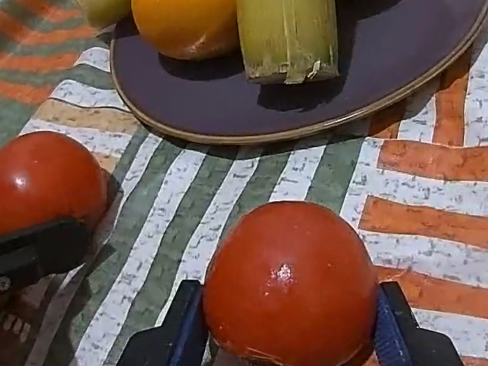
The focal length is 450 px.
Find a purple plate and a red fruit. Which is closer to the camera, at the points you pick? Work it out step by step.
Purple plate: at (407, 31), depth ≈ 17.8 cm
Red fruit: at (289, 299), depth ≈ 9.5 cm
Compare the depths: 9.5 < 17.8
Closer: red fruit
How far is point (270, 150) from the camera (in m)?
0.17
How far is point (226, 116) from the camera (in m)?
0.18
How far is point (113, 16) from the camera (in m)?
0.21
